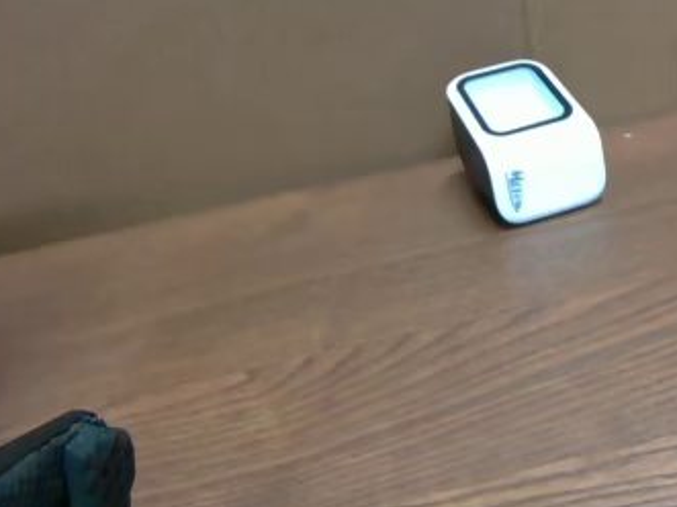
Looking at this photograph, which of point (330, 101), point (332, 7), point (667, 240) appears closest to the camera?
point (667, 240)

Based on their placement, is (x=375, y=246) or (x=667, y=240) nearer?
(x=667, y=240)

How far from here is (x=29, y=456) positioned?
0.281 ft

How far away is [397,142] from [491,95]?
0.457 feet

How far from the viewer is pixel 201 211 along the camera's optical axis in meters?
0.68

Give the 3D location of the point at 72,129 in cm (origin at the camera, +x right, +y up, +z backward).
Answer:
(-24.0, 11.5, -64.4)

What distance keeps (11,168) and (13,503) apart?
2.136ft

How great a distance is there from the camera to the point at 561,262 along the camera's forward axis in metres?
0.43

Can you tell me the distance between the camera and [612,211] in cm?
47.1

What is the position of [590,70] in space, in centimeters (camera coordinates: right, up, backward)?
(23.5, 17.1, -58.6)

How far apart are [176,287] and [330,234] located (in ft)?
0.41

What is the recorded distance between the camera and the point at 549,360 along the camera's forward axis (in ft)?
1.17

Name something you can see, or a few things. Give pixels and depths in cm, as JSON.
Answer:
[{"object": "brown cardboard wall", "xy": [189, 15], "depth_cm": 58.4}]

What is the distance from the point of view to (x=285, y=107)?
620 millimetres

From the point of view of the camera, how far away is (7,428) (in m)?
0.43

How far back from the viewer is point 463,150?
1.766 ft

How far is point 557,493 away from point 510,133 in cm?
26.9

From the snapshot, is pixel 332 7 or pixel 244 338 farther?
pixel 332 7
